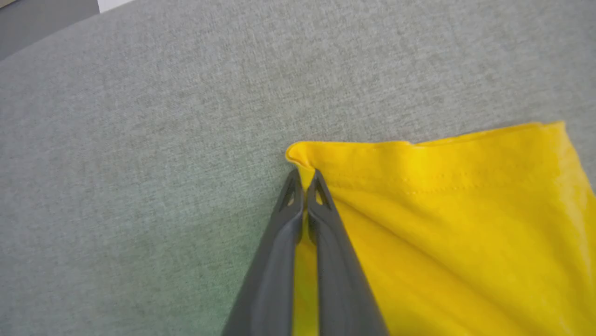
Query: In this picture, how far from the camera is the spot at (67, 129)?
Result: Around 10.5 cm
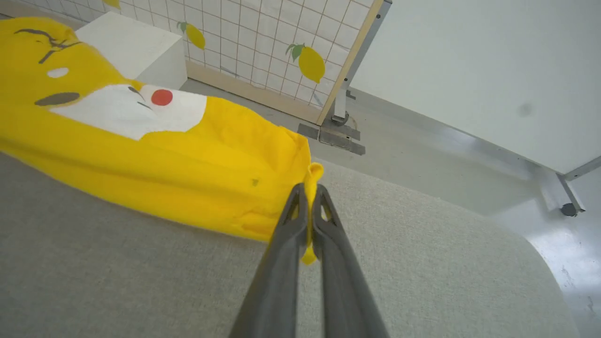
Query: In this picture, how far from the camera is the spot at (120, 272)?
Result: Around 14.8 cm
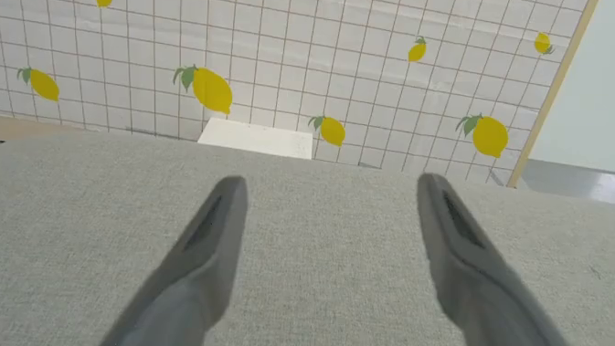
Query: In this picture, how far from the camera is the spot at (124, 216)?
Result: Around 32.6 cm
